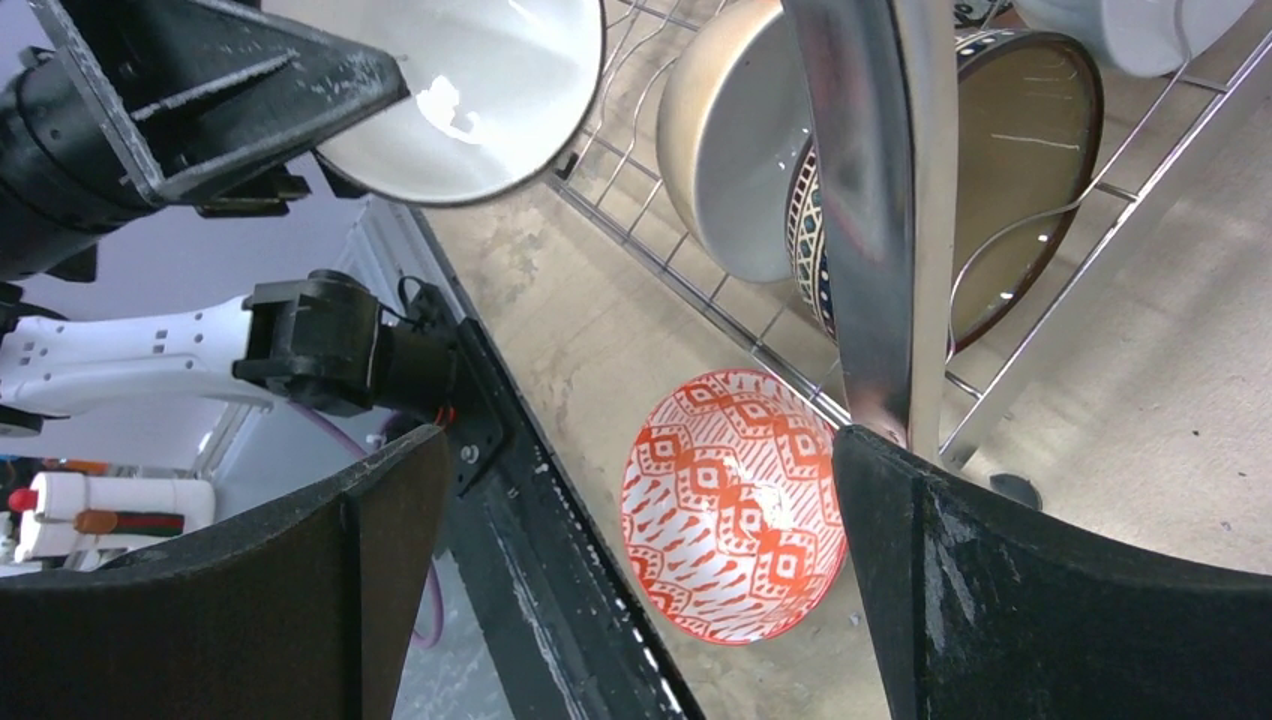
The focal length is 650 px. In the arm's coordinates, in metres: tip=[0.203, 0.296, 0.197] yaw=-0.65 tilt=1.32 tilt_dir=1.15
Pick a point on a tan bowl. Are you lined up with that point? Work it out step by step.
Tan bowl: pixel (735, 135)
Spot straight below the gripper: (922, 510)
Gap right in the image ≈ -0.002 m
Gap up in the image ≈ 0.115 m
Image right, in the arm's axes = (cos(yaw), sin(yaw)) = (cos(-0.65), sin(-0.65)) = (0.796, -0.605)
Image up, in the arm's axes = (-sin(yaw), cos(yaw)) = (0.605, 0.796)
Move = gap right · image right + gap up · image up = -0.002 · (0.796, -0.605) + 0.115 · (0.605, 0.796) = (0.068, 0.093) m
Goal = tip + move = (0.203, 0.296) + (0.068, 0.093) = (0.271, 0.389) m
Length of the move = √(0.068² + 0.093²) = 0.115 m
Lined up (within 0.02 m)? 0.115 ≥ 0.02, so no
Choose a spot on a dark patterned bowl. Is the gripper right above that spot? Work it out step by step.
Dark patterned bowl: pixel (1020, 167)
Spot straight below the gripper: (922, 510)
Gap right in the image ≈ 0.071 m
Gap up in the image ≈ 0.104 m
Image right, in the arm's axes = (cos(yaw), sin(yaw)) = (cos(-0.65), sin(-0.65)) = (0.796, -0.605)
Image up, in the arm's axes = (-sin(yaw), cos(yaw)) = (0.605, 0.796)
Move = gap right · image right + gap up · image up = 0.071 · (0.796, -0.605) + 0.104 · (0.605, 0.796) = (0.119, 0.040) m
Goal = tip + move = (0.203, 0.296) + (0.119, 0.040) = (0.322, 0.336) m
Length of the move = √(0.119² + 0.040²) = 0.126 m
Lined up (within 0.02 m)? 0.126 ≥ 0.02, so no
